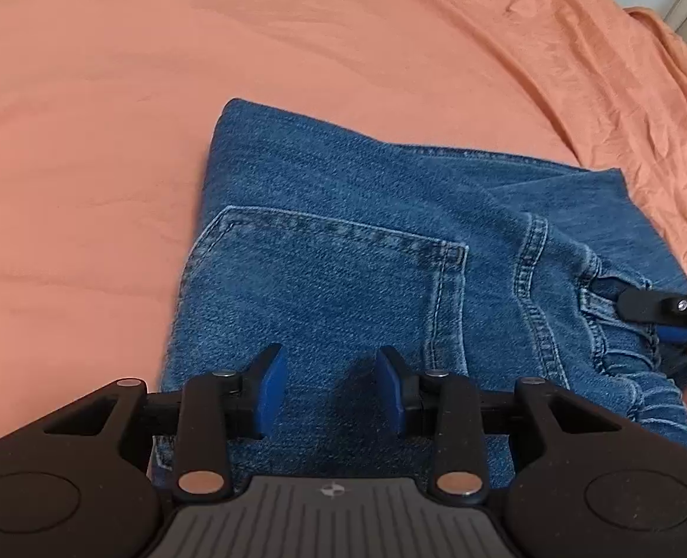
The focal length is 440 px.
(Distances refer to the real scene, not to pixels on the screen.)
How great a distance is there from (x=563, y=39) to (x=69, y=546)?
2.449ft

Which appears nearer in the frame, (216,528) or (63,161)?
(216,528)

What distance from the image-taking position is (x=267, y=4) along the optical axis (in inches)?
13.77

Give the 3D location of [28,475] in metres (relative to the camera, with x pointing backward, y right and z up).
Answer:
(-0.052, -0.050, -0.033)

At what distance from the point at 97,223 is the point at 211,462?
0.555ft

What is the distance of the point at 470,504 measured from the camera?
0.059 meters

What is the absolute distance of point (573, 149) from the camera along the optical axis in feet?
1.212

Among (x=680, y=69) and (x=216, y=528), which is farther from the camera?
(x=680, y=69)

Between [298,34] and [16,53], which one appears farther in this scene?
[298,34]

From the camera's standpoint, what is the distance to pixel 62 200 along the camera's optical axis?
192mm

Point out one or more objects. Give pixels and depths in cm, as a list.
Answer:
- orange bed sheet (96, 93): 23.3 cm

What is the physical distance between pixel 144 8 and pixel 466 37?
0.340 metres

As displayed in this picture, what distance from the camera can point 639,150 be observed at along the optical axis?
0.420 metres

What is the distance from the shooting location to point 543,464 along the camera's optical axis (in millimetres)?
64

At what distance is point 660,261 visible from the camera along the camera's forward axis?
0.995 feet

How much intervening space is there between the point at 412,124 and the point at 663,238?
26.8 centimetres

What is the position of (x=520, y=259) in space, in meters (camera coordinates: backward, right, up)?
(-0.191, 0.081, 0.008)

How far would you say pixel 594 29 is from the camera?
0.564m
